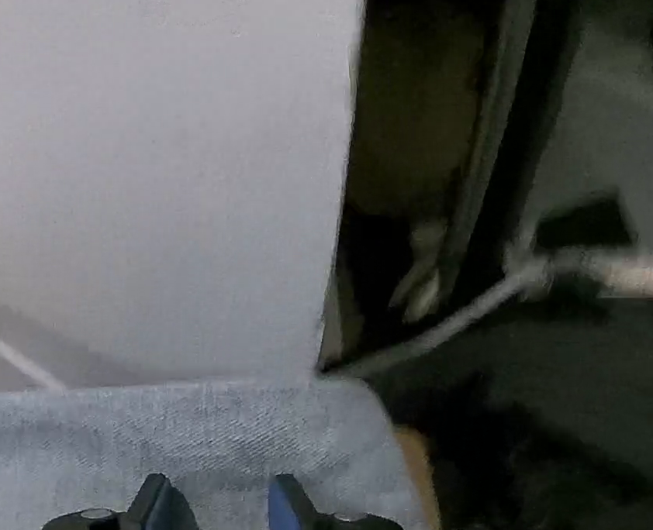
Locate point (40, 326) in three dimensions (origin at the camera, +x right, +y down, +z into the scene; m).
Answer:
(-0.124, 0.024, 0.229)

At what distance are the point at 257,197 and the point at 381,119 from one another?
26.3cm

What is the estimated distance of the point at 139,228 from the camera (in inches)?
8.06

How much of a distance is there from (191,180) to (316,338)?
9.0 centimetres

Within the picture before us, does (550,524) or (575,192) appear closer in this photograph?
(550,524)

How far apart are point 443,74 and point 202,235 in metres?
0.27

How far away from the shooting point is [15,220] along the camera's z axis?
0.20 metres

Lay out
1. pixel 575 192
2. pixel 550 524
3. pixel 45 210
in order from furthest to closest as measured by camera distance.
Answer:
pixel 575 192 > pixel 45 210 > pixel 550 524

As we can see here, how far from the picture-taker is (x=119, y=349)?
24.0cm

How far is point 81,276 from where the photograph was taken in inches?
8.47

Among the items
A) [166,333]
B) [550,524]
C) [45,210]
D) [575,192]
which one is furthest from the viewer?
[575,192]

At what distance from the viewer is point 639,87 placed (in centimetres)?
32.9

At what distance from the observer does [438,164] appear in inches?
17.43

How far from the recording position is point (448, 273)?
16.23 inches

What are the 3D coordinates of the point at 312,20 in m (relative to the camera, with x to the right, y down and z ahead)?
(-0.002, -0.074, 0.163)

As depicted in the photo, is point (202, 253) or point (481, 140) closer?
point (202, 253)

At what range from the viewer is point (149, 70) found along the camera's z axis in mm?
168

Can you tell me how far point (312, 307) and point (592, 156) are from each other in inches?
9.42

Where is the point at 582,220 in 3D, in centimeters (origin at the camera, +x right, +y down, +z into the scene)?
(17.6, -3.5, 37.0)

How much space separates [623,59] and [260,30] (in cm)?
27.9

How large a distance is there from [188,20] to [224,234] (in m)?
0.08

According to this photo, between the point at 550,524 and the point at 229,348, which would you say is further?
the point at 229,348

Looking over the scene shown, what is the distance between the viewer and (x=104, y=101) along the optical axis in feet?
0.56
